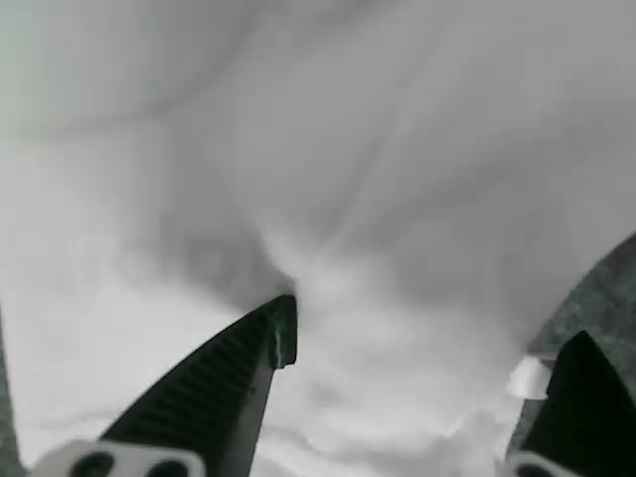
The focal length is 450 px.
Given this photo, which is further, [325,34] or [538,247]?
[538,247]

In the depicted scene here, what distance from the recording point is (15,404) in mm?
155

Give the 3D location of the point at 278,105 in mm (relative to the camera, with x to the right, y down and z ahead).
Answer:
(-12, -33, 112)

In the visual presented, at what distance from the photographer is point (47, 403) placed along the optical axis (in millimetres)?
155

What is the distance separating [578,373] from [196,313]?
105 millimetres

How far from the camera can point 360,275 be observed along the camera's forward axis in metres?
0.134

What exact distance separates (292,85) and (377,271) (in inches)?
2.27

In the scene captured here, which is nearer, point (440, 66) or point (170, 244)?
point (440, 66)

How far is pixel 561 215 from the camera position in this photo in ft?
0.410

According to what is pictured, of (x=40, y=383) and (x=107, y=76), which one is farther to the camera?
(x=40, y=383)

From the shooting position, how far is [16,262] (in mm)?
130

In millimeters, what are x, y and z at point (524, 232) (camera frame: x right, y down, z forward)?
(56, -2, 128)

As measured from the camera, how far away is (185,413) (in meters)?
0.086

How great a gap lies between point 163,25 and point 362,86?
0.158 ft

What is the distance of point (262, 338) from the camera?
0.113 metres

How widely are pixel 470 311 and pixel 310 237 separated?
56 mm

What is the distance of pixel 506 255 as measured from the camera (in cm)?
13.1

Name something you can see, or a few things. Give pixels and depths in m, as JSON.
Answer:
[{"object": "crumpled white shirt", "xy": [379, 180], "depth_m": 0.120}]
